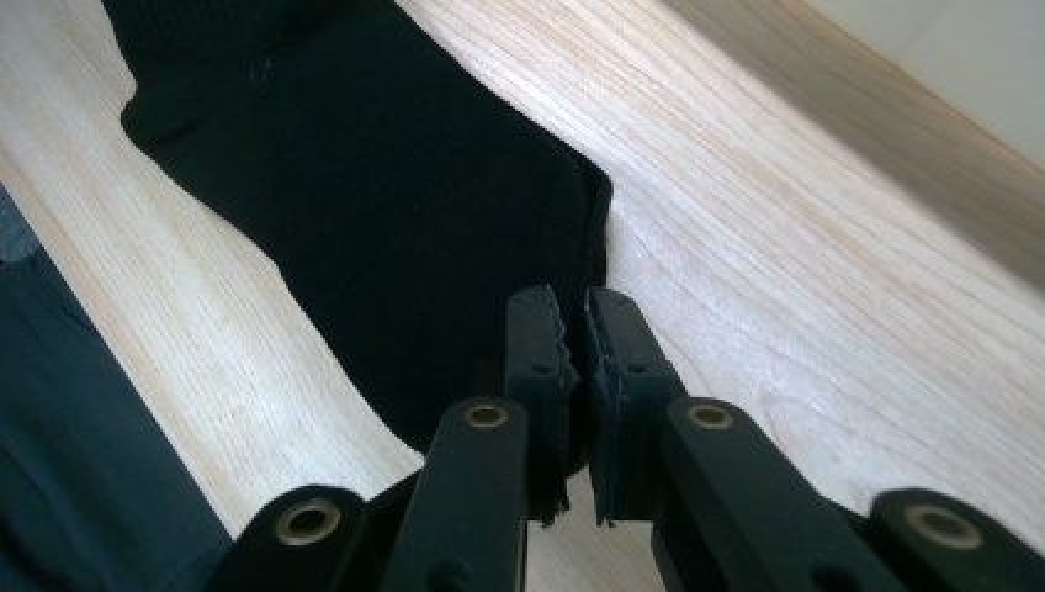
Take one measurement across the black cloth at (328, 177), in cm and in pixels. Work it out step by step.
Actual span ~ 8.1 cm
Endpoints: (257, 242), (455, 64)
Span in pixels = sqrt((455 - 257)**2 + (242 - 64)**2) = 266 px
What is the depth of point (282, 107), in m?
0.166
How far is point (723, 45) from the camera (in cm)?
14.9
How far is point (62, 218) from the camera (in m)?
0.184
